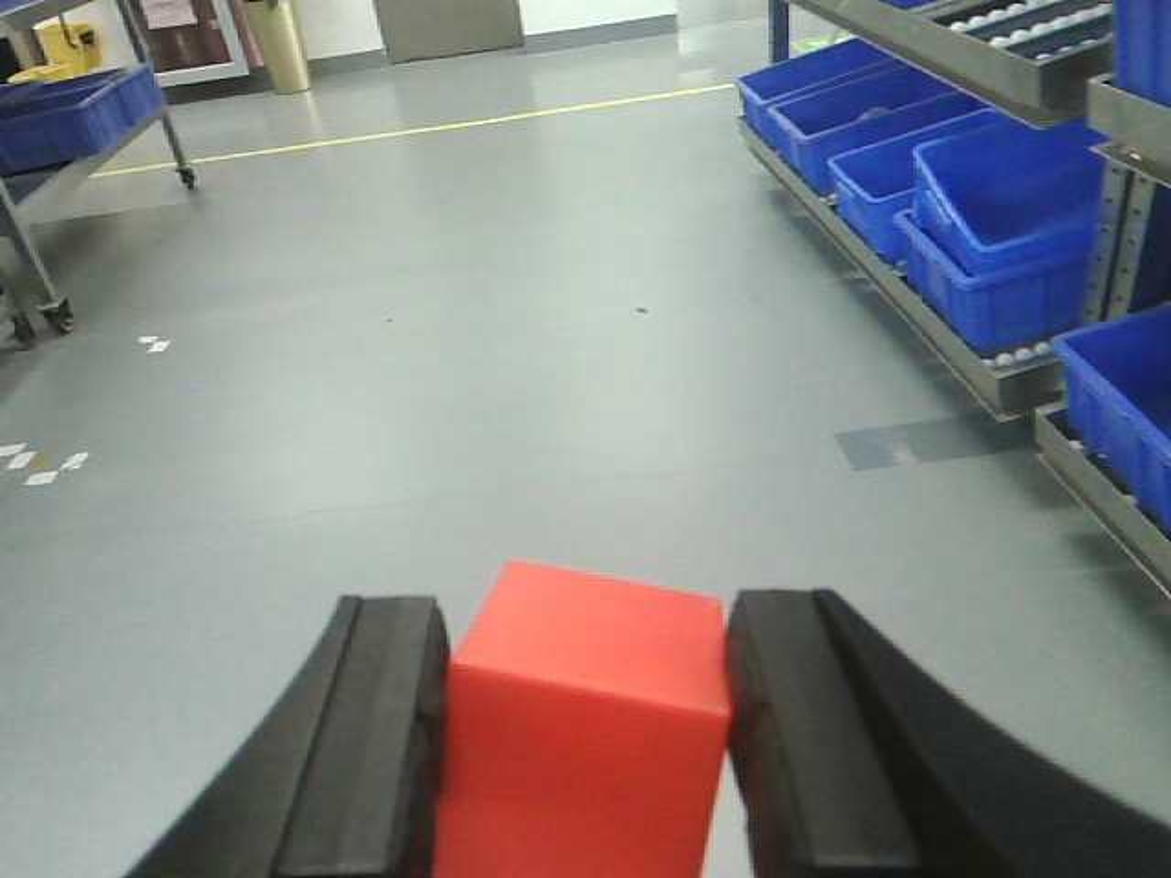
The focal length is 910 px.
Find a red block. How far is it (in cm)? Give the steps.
Location: (580, 721)
Edges: (447, 716), (726, 737)
Size in the image = sqrt((726 - 447)^2 + (737 - 716)^2) = 280 px
Real size ≈ 3.3 cm
Distance from the camera = focal length * real size / size in the image = 910 * 3.3 / 280 = 10.7 cm
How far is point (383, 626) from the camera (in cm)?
10.9
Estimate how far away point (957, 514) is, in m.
1.59
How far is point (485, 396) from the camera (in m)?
2.12
